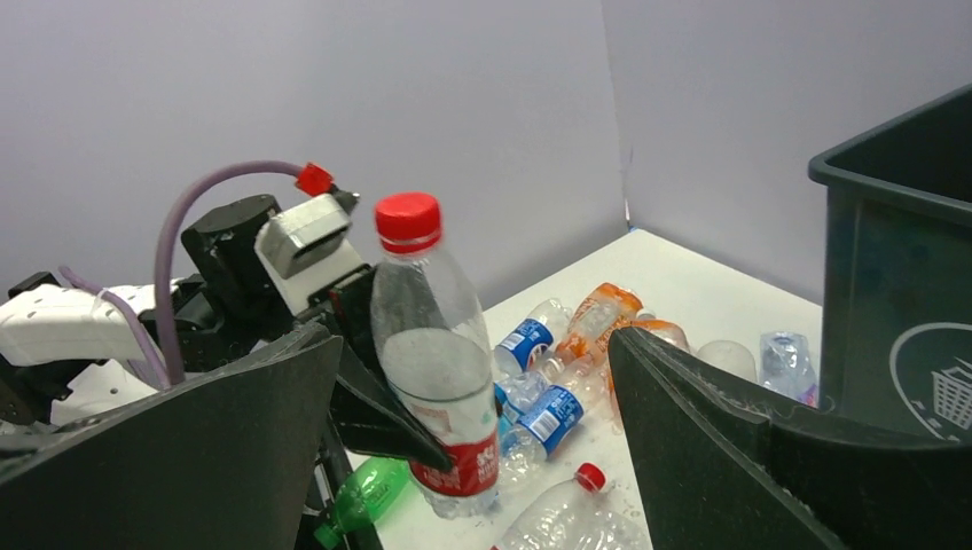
Give your best guess for how wide the red cap located at (406, 211) is. (in metres) Answer in a sentence.
Answer:
It's about 0.030 m across.
Which is closer to where the photo was taken from, the bin located at (912, 315) or the red cap located at (406, 211)? Answer in a sentence.
Answer:
The nearer one is the red cap.
How far is the bottle located at (433, 350) from me, looking through this camera? (in metres) Tell me briefly.
Answer:
Somewhere near 0.251 m.
